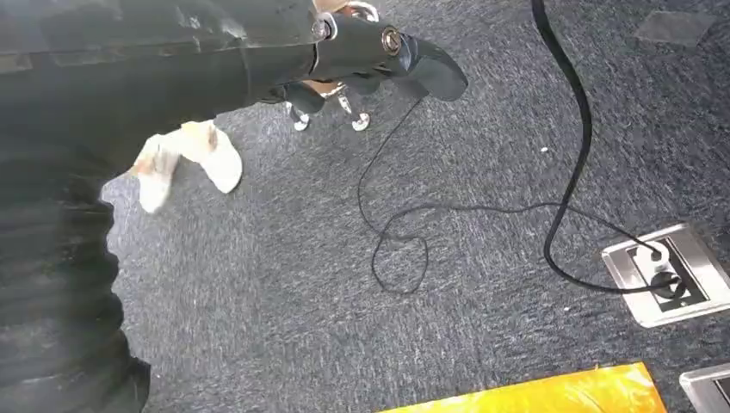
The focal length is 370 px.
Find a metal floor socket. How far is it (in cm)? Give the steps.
Location: (688, 261)
Opposite edges: (654, 233), (682, 319)
Span in pixels = √((682 - 654)² + (319 - 233)²) = 90 px
Actual span ≈ 11.5 cm
Distance = focal length × actual span / span in pixels = 370 × 11.5 / 90 = 47.3 cm
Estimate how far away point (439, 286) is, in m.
0.639
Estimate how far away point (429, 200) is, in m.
0.714
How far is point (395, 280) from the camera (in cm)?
68.1
